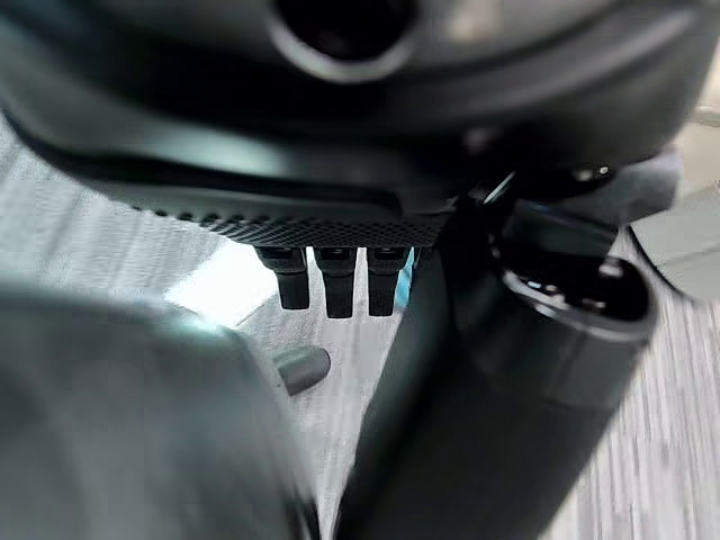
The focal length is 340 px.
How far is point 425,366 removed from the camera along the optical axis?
0.073 m

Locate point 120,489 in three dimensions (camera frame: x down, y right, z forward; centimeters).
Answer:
(6.5, -8.0, 10.7)

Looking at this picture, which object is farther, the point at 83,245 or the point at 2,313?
the point at 83,245

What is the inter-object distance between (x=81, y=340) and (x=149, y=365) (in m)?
0.025

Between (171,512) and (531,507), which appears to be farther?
(171,512)

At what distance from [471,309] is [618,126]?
1.49 inches

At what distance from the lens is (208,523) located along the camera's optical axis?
0.128 m

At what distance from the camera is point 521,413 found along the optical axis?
6.3 centimetres

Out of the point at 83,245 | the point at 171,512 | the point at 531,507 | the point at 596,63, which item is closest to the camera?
the point at 596,63

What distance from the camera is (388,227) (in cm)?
8.1

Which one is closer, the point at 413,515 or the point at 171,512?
the point at 413,515

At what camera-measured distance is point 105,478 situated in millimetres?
105

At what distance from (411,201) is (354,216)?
0.49 inches

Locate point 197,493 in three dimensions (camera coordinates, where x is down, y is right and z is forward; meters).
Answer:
(0.082, -0.069, 0.132)

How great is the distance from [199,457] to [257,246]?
0.101 m

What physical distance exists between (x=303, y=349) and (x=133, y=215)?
1.275 feet

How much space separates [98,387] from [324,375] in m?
0.497

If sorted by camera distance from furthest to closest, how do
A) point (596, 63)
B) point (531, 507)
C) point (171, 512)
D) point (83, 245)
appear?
point (83, 245)
point (171, 512)
point (531, 507)
point (596, 63)

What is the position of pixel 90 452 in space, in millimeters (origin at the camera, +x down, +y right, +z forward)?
(55, -93, 110)

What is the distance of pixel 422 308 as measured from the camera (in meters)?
0.075

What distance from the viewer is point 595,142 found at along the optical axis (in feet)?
0.183

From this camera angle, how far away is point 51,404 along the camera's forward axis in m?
0.116

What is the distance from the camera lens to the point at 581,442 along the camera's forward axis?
0.209 feet
